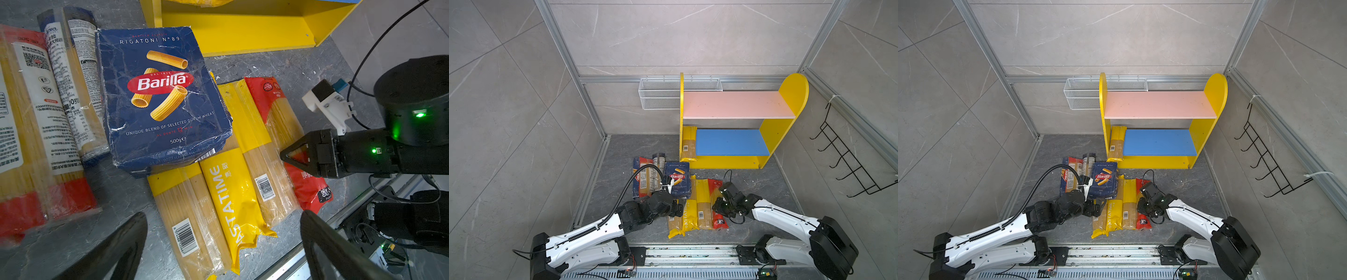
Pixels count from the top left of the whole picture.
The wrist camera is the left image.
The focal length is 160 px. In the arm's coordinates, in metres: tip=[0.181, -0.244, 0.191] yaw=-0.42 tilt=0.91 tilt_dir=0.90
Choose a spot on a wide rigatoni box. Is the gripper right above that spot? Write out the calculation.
Wide rigatoni box: pixel (160, 96)
Spot straight below the gripper: (191, 213)
Gap right in the image ≈ -0.059 m
Gap up in the image ≈ 0.136 m
Image right, in the arm's axes = (cos(yaw), sin(yaw)) = (cos(-0.42), sin(-0.42)) = (0.913, -0.408)
Image up, in the arm's axes = (-sin(yaw), cos(yaw)) = (0.408, 0.913)
Move = gap right · image right + gap up · image up = -0.059 · (0.913, -0.408) + 0.136 · (0.408, 0.913) = (0.002, 0.148) m
Goal = tip + move = (0.181, -0.244) + (0.002, 0.148) = (0.183, -0.096) m
Distance to move = √(0.002² + 0.148²) = 0.148 m
Lined up (within 0.02 m)? 0.148 ≥ 0.02, so no
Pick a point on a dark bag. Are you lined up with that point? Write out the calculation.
Dark bag: pixel (78, 85)
Spot straight below the gripper: (191, 213)
Gap right in the image ≈ -0.180 m
Gap up in the image ≈ 0.165 m
Image right, in the arm's axes = (cos(yaw), sin(yaw)) = (cos(-0.42), sin(-0.42)) = (0.913, -0.408)
Image up, in the arm's axes = (-sin(yaw), cos(yaw)) = (0.408, 0.913)
Move = gap right · image right + gap up · image up = -0.180 · (0.913, -0.408) + 0.165 · (0.408, 0.913) = (-0.097, 0.224) m
Goal = tip + move = (0.181, -0.244) + (-0.097, 0.224) = (0.084, -0.020) m
Distance to move = √((-0.097)² + 0.224²) = 0.244 m
Lined up (within 0.02 m)? 0.244 ≥ 0.02, so no
